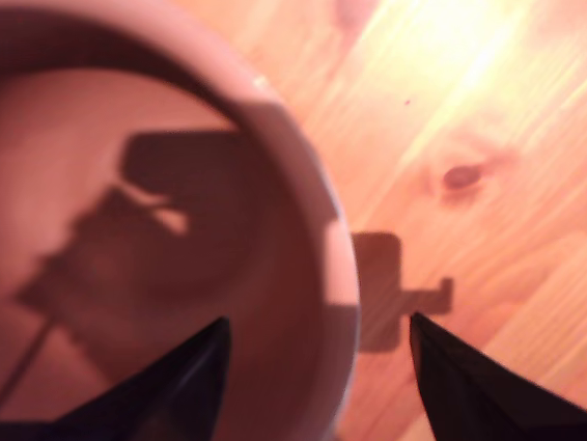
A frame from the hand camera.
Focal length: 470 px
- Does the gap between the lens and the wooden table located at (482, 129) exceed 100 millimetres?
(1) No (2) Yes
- 2
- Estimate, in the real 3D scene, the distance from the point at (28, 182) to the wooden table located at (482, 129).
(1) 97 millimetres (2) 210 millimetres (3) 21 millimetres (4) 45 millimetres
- 2
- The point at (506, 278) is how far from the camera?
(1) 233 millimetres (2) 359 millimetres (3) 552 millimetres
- 1
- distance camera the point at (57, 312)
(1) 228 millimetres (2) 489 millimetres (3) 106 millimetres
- 1
